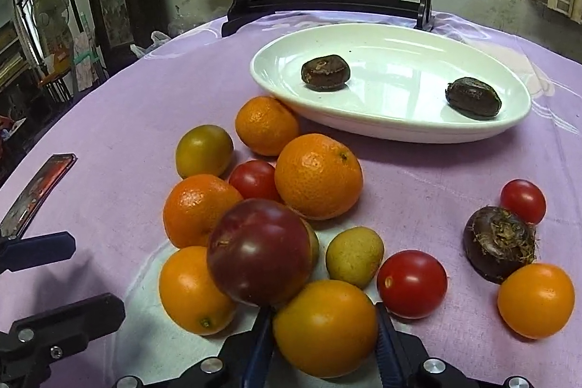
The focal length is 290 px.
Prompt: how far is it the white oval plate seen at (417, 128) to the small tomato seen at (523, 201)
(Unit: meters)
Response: About 0.073 meters apart.

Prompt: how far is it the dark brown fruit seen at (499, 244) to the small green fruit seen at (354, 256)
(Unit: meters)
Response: About 0.071 meters apart.

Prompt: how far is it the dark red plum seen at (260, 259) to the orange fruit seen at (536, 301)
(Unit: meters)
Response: About 0.112 meters apart.

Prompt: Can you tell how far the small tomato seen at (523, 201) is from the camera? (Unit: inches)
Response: Looks like 5.3 inches.

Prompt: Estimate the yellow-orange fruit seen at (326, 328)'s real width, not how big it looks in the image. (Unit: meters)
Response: Around 0.038 meters, I'd say.

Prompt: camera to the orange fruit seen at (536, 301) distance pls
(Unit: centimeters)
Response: Estimated at 9.8 centimeters.

